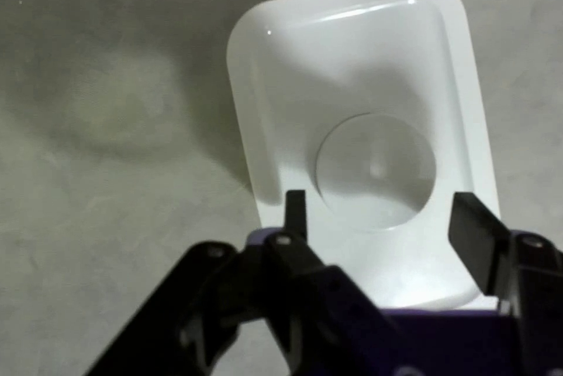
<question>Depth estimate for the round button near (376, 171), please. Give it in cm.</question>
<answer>I'd estimate 18.5 cm.</answer>
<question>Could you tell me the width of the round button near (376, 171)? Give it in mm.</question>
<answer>It measures about 52 mm.</answer>
